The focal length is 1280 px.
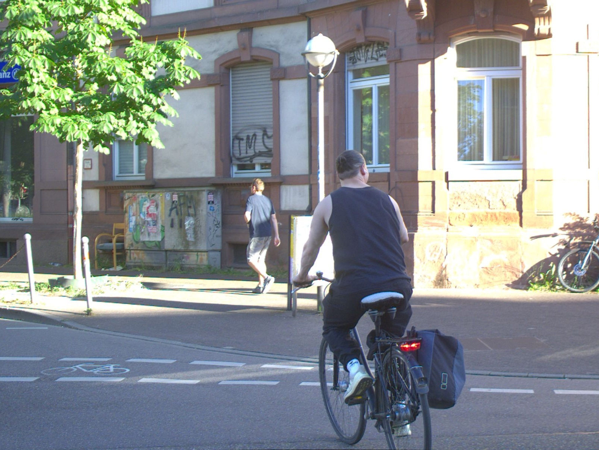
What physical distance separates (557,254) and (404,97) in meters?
3.41

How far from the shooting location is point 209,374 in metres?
12.0

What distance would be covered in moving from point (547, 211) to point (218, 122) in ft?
24.1

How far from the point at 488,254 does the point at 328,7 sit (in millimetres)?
5362

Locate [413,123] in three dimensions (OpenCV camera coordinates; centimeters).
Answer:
(174, -155, 1965)

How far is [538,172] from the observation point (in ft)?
61.6

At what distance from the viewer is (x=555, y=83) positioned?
1868 centimetres

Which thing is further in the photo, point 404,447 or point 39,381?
point 39,381

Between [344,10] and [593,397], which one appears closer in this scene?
[593,397]

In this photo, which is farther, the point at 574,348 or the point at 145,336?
the point at 145,336

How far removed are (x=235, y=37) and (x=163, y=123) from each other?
3286 mm

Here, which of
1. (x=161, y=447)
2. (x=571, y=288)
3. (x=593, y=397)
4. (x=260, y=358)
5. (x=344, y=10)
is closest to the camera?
(x=161, y=447)

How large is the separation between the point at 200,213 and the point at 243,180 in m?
0.98

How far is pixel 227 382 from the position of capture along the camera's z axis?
37.6 feet

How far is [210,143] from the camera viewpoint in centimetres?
2388

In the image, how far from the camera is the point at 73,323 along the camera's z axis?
1652cm

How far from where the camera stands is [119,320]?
16819 mm

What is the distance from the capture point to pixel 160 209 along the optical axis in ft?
78.8

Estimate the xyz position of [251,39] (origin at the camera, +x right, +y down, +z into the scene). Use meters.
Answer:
(-0.87, -3.31, 23.10)

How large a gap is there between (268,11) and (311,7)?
1.04 metres

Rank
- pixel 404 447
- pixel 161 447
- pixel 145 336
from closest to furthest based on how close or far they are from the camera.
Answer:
1. pixel 404 447
2. pixel 161 447
3. pixel 145 336

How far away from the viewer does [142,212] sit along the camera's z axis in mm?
24378

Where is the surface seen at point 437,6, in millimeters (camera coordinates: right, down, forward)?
(1972, -3097, 18336)
